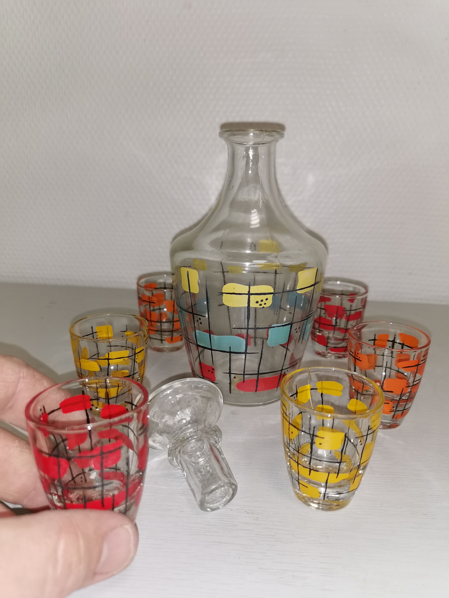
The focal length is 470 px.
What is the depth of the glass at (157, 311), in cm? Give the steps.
Opposite edges: (151, 272), (165, 351)
True span ≈ 6.4 cm
Apparent span = sqrt((165 - 151)^2 + (351 - 272)^2) = 80 px
Distance from the camera = focal length * true span / apparent span = 470 * 6.4 / 80 = 37.6 cm
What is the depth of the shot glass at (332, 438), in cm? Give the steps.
Opposite edges: (332, 367), (332, 510)
True span ≈ 6.4 cm
Apparent span = 510 - 367 = 143 px
Distance from the camera = focal length * true span / apparent span = 470 * 6.4 / 143 = 21.0 cm
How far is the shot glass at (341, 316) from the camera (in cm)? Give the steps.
Opposite edges: (347, 278), (328, 357)
True span ≈ 6.3 cm
Apparent span = sqrt((347 - 328)^2 + (357 - 278)^2) = 81 px
Distance from the camera = focal length * true span / apparent span = 470 * 6.3 / 81 = 36.6 cm
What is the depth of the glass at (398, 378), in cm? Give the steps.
Opposite edges: (388, 321), (388, 428)
True span ≈ 6.2 cm
Apparent span = 428 - 321 = 107 px
Distance from the camera = focal length * true span / apparent span = 470 * 6.2 / 107 = 27.2 cm
